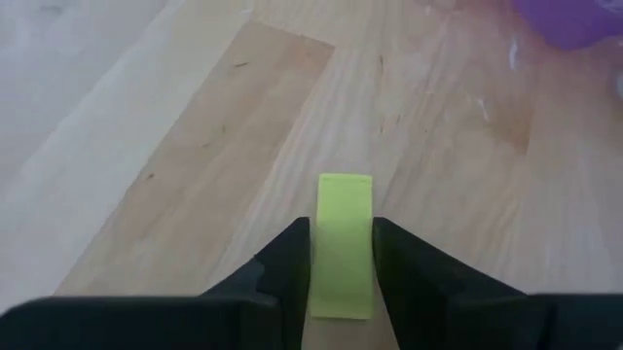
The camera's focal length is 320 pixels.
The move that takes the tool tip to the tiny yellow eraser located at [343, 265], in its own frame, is 0.0 cm left, 0.9 cm down and 0.7 cm back.
